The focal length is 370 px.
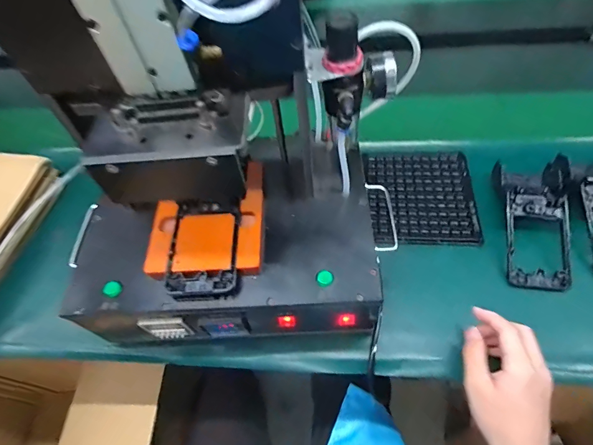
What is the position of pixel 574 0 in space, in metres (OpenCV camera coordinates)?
(1.008, -0.804, 1.332)

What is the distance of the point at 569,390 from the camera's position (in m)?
0.818

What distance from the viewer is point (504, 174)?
538 mm

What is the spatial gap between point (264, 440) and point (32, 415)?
25.18 inches

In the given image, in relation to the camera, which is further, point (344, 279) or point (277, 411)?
point (277, 411)

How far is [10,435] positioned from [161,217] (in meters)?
0.793

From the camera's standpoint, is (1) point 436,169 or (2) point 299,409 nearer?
(1) point 436,169

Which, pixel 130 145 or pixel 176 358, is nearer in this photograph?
pixel 130 145

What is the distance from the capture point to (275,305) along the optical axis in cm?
36.0

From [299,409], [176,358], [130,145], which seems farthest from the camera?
[299,409]

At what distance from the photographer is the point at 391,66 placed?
33.3 cm

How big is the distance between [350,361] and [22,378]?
31.87 inches

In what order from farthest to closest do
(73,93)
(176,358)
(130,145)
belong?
(176,358), (73,93), (130,145)

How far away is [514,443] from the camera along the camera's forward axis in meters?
0.339

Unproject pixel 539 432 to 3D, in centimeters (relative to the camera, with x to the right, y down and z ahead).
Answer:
(22.1, 19.1, 33.5)

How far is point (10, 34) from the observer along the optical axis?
0.907 feet

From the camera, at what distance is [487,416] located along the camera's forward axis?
1.153 feet

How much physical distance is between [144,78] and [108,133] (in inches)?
2.13

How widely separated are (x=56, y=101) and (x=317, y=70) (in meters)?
0.227

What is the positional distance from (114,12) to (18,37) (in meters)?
0.108

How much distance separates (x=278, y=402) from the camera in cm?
102.9

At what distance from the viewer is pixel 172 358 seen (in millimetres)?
460

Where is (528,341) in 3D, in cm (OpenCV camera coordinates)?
(22.9, 11.8, 36.2)
